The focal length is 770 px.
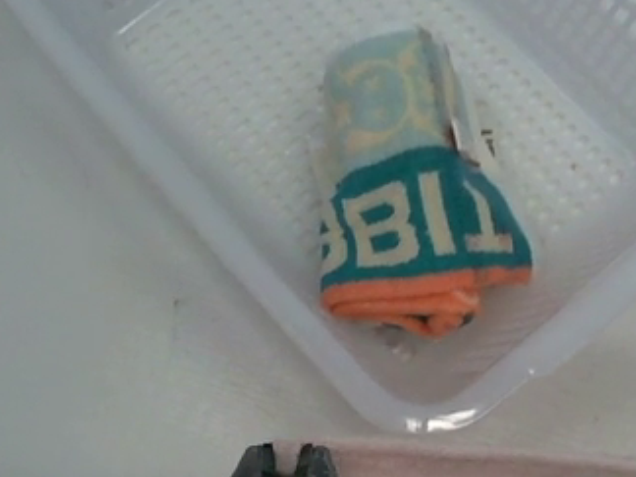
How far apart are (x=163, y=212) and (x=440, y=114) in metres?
0.165

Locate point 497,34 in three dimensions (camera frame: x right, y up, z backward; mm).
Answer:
(108, 121, -471)

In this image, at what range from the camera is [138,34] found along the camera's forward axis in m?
0.479

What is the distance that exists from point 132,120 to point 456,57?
21.0cm

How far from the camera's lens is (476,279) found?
355mm

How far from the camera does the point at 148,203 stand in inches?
17.32

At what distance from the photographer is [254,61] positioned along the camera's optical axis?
46.9cm

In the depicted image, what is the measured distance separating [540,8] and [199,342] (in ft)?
0.882

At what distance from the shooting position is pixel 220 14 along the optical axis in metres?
0.482

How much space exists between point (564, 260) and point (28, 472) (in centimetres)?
30.5

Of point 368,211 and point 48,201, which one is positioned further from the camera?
point 48,201

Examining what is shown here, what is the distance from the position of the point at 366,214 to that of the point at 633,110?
17.2 cm

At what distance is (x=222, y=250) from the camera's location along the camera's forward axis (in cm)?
32.1

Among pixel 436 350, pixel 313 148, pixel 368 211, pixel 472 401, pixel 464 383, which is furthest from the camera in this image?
pixel 313 148

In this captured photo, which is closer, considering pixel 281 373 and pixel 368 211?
pixel 368 211

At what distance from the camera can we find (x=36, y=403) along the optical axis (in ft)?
1.306

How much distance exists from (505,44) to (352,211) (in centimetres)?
16.7

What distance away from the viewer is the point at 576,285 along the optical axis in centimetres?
40.8

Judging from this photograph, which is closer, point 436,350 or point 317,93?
point 436,350

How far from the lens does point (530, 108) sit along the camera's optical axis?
45.2 cm

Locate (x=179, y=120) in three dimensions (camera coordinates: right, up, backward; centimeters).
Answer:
(-8.0, 6.7, -45.6)

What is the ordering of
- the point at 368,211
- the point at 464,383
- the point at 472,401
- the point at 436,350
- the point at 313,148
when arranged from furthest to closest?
the point at 313,148 > the point at 436,350 > the point at 368,211 > the point at 464,383 > the point at 472,401

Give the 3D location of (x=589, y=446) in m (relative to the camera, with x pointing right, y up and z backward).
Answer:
(0.141, -0.107, -0.382)
